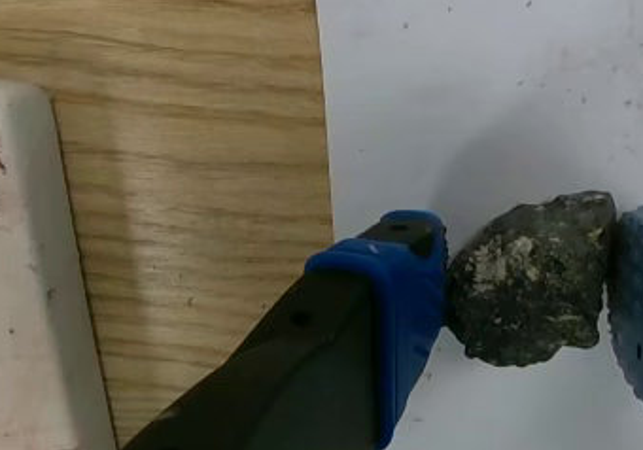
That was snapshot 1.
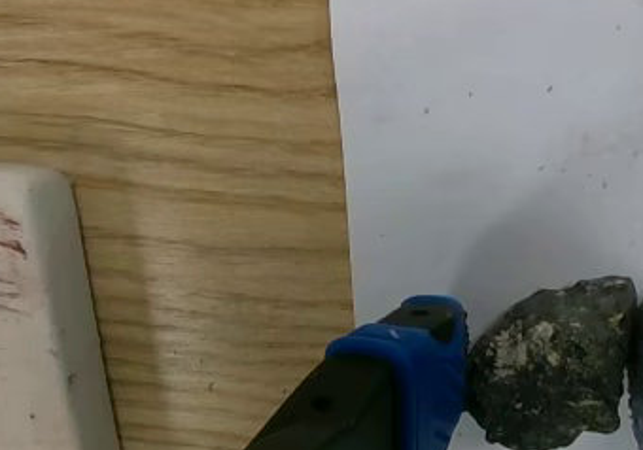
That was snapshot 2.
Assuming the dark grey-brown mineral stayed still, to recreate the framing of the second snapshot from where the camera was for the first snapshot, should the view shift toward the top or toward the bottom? toward the top
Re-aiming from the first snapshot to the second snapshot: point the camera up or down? up
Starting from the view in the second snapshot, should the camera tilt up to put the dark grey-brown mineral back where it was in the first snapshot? no
